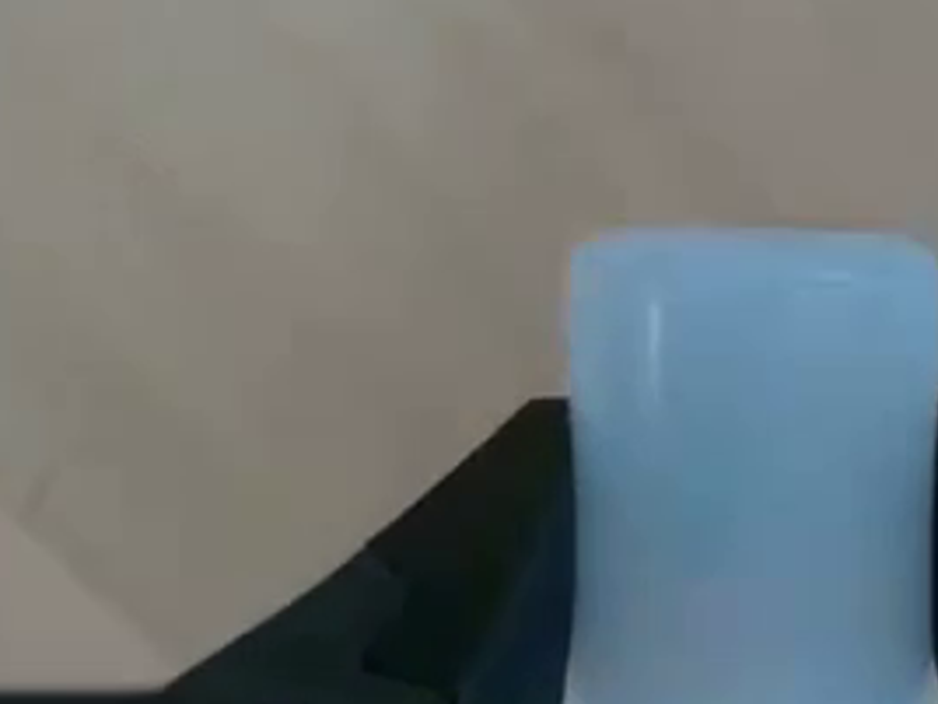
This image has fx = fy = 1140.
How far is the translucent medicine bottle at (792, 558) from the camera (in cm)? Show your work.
Real size: about 2.9 cm
Edges: (579, 554), (929, 562)
Size in the image = sqrt((929 - 579)^2 + (562 - 554)^2) = 350 px
Depth = focal length * real size / size in the image = 1140 * 2.9 / 350 = 9.4 cm
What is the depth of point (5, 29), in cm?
12.8
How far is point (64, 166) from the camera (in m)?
0.13
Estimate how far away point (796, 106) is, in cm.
13.5
